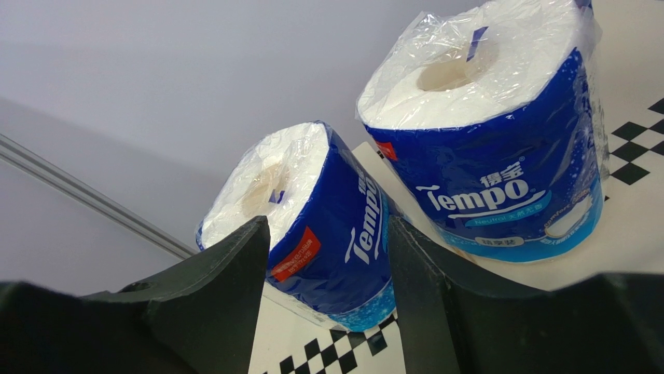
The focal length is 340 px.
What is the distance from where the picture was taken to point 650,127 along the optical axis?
0.656 feet

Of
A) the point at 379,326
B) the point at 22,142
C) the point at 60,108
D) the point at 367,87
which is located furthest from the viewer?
the point at 22,142

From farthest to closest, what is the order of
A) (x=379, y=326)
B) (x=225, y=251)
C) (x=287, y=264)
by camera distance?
(x=379, y=326), (x=287, y=264), (x=225, y=251)

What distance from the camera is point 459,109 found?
0.446ft

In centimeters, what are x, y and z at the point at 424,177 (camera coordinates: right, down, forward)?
(4.7, -0.4, 16.4)

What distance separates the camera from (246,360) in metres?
0.111

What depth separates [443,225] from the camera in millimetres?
196

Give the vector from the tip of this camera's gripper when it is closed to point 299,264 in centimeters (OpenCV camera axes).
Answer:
(-1.4, 2.2, 1.6)

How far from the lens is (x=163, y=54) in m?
0.478

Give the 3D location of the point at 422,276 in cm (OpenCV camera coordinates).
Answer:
(2.5, 2.4, 8.8)

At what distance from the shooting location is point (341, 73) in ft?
1.524

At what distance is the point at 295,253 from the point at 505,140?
10.3cm

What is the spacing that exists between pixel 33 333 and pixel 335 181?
0.451ft

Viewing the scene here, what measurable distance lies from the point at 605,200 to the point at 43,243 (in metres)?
0.938

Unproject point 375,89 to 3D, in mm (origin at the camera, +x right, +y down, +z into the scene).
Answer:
(25, -52, 179)

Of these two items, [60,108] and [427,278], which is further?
[60,108]

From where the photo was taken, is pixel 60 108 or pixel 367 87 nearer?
pixel 367 87

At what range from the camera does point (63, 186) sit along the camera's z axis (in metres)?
0.720

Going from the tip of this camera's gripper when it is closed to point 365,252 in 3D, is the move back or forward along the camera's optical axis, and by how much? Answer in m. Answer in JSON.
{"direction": "forward", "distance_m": 0.038}

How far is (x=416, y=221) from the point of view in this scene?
26.0 cm

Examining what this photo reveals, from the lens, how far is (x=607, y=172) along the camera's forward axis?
0.654 ft

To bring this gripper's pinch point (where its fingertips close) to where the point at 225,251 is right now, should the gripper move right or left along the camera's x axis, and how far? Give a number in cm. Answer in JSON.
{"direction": "left", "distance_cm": 3.1}

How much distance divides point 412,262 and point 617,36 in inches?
11.06

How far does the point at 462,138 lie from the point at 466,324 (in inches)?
3.59

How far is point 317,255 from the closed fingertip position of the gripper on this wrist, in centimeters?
2.5

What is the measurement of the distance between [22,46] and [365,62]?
0.513 metres

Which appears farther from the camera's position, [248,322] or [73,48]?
[73,48]
